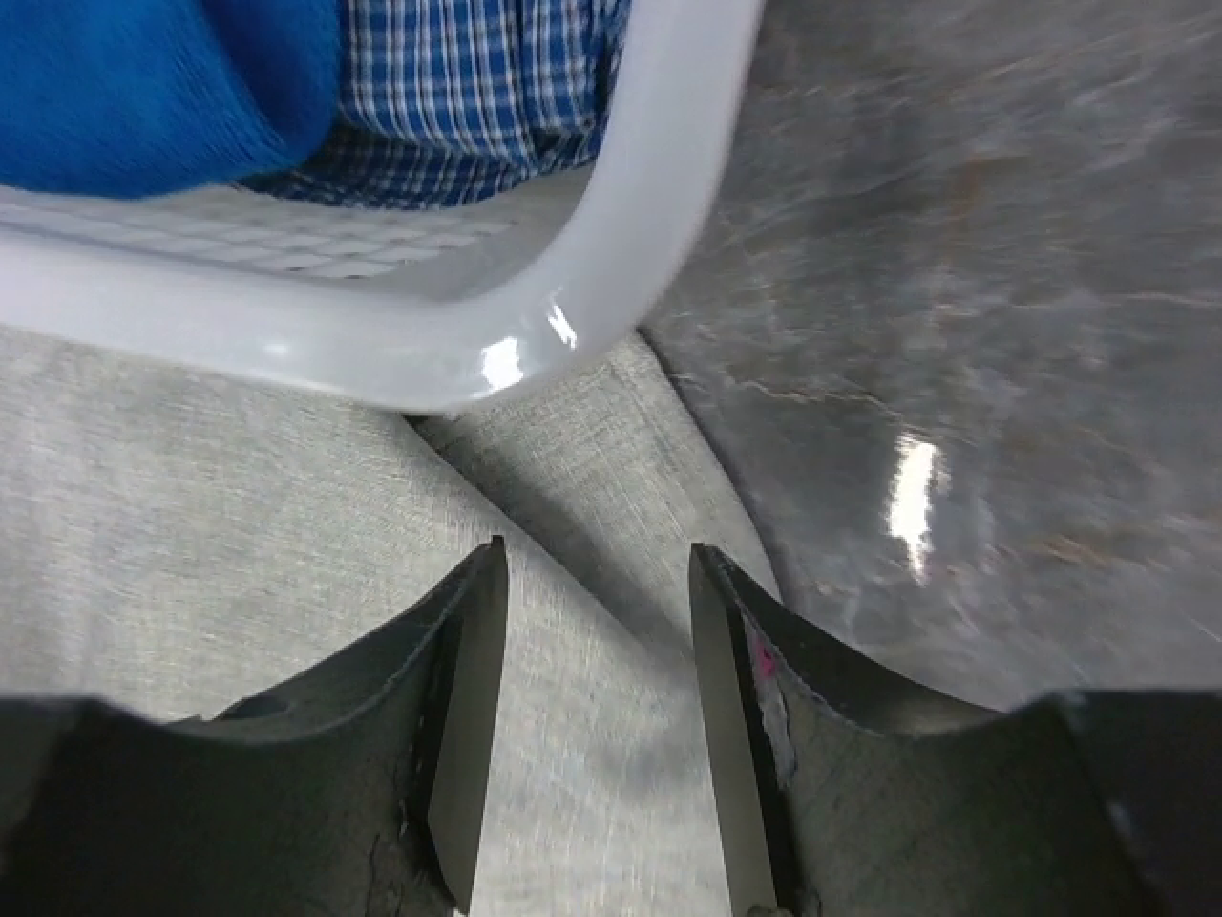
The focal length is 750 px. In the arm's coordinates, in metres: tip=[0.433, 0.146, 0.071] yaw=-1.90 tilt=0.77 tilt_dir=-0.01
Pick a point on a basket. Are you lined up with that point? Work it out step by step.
Basket: pixel (440, 310)
Spot straight below the gripper: (658, 509)
Offset right in the picture ≈ -0.004 m
Offset up in the picture ≈ 0.047 m
Picture right, in the arm's axes = (cos(yaw), sin(yaw)) = (cos(-1.90), sin(-1.90)) = (-0.323, -0.946)
Picture up, in the arm's axes = (-sin(yaw), cos(yaw)) = (0.946, -0.323)
Move = offset right × picture right + offset up × picture up = -0.004 × (-0.323, -0.946) + 0.047 × (0.946, -0.323) = (0.046, -0.011) m
Target = tip + move = (0.433, 0.146) + (0.046, -0.011) = (0.479, 0.135) m
Length of the move = √(0.046² + (-0.011)²) = 0.047 m
Lined up (within 0.02 m)? 0.047 ≥ 0.02, so no
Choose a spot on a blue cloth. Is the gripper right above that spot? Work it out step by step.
Blue cloth: pixel (128, 96)
Spot straight below the gripper: (658, 509)
Offset right in the picture ≈ -0.086 m
Offset up in the picture ≈ 0.090 m
Picture right, in the arm's axes = (cos(yaw), sin(yaw)) = (cos(-1.90), sin(-1.90)) = (-0.323, -0.946)
Picture up, in the arm's axes = (-sin(yaw), cos(yaw)) = (0.946, -0.323)
Move = offset right × picture right + offset up × picture up = -0.086 × (-0.323, -0.946) + 0.090 × (0.946, -0.323) = (0.113, 0.052) m
Target = tip + move = (0.433, 0.146) + (0.113, 0.052) = (0.546, 0.198) m
Length of the move = √(0.113² + 0.052²) = 0.124 m
Lined up (within 0.02 m)? 0.124 ≥ 0.02, so no
